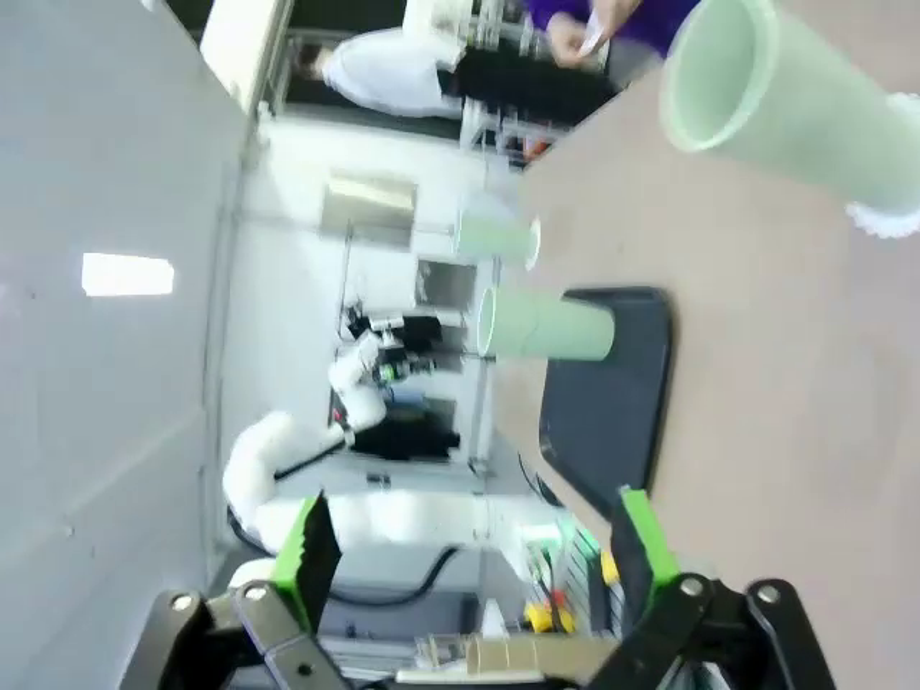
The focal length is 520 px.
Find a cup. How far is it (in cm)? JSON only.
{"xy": [519, 324], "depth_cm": 59.3}
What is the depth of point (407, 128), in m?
4.32
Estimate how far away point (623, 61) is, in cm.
255.8
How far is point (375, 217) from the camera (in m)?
4.29
